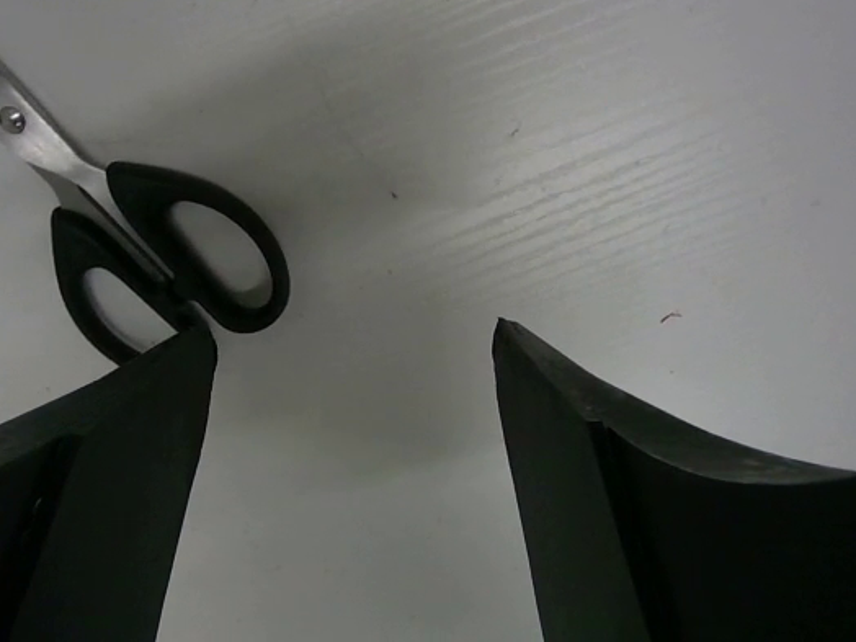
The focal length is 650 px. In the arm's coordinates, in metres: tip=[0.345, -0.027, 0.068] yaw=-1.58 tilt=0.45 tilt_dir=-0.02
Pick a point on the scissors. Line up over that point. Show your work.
Scissors: at (113, 226)
Spot straight below the gripper: (357, 258)
Gap right in the picture ≈ -0.067 m
Gap up in the picture ≈ 0.014 m
Picture right, in the arm's axes = (cos(yaw), sin(yaw)) = (cos(-1.58), sin(-1.58)) = (-0.009, -1.000)
Picture up, in the arm's axes = (-sin(yaw), cos(yaw)) = (1.000, -0.009)
Move = gap right × picture right + gap up × picture up = -0.067 × (-0.009, -1.000) + 0.014 × (1.000, -0.009) = (0.015, 0.067) m
Goal = tip + move = (0.345, -0.027) + (0.015, 0.067) = (0.360, 0.040) m
Distance to move = √(0.015² + 0.067²) = 0.069 m
Already lined up (within 0.02 m)? 0.069 ≥ 0.02, so no
